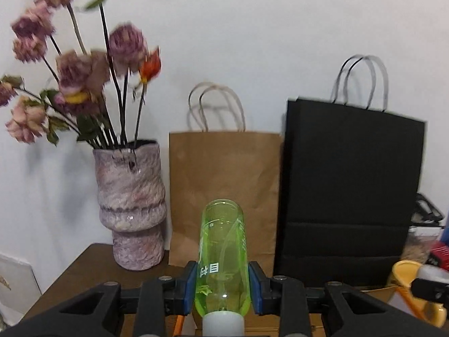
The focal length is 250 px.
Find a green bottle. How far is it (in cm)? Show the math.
Pixel: (222, 260)
Endpoints: (197, 267), (248, 267)
Span in the image = 248 - 197 = 51 px
Real span ≈ 2.9 cm
Distance from the camera = focal length × real span / span in the image = 250 × 2.9 / 51 = 14.2 cm
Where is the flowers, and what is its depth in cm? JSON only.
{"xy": [69, 71], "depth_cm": 24.7}
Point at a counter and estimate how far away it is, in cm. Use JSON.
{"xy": [89, 270], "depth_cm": 46.0}
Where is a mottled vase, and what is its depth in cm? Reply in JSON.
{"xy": [132, 206], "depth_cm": 41.2}
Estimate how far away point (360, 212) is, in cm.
38.7
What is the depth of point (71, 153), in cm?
51.9
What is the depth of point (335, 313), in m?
0.076
